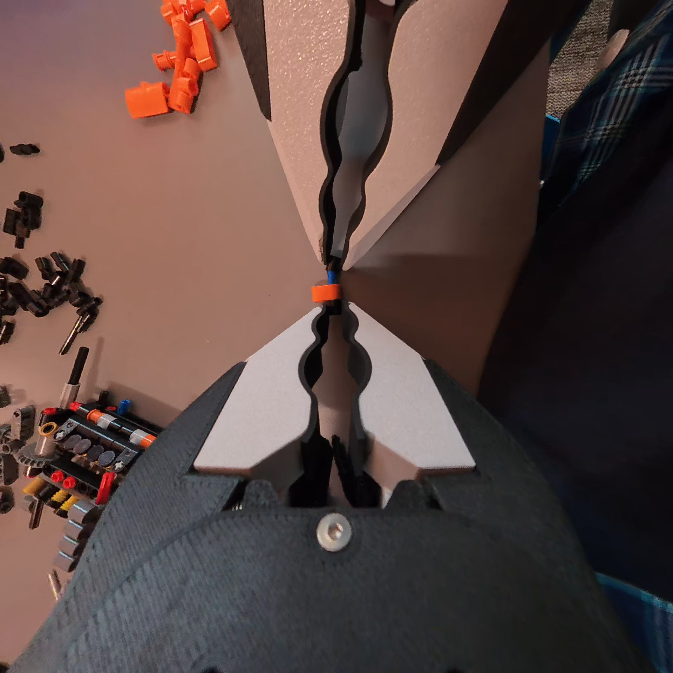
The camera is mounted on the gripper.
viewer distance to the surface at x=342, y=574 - 4.4 centimetres
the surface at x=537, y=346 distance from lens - 11.7 centimetres
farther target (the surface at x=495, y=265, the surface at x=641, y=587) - the surface at x=495, y=265
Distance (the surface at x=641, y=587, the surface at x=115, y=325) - 26.5 centimetres
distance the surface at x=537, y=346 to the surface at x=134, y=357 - 22.1 centimetres
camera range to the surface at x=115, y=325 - 18.1 centimetres
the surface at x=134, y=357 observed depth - 18.0 centimetres
